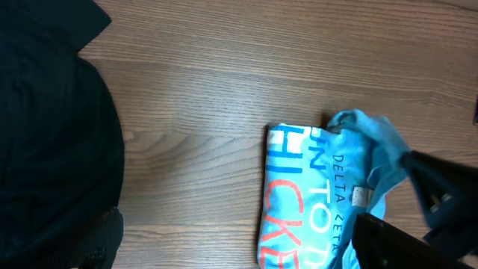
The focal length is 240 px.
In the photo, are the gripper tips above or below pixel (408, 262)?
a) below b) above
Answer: b
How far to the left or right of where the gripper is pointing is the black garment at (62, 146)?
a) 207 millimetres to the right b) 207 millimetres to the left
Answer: b
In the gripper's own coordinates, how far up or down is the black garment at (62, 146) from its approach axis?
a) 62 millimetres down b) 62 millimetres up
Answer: a
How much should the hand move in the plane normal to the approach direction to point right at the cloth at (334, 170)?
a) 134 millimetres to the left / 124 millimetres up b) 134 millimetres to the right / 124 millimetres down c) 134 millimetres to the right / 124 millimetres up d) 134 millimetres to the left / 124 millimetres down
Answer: b
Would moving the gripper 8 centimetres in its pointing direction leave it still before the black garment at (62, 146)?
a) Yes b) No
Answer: a
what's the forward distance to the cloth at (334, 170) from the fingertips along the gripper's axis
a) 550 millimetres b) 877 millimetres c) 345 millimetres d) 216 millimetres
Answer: d
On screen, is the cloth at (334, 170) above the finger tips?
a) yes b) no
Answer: a
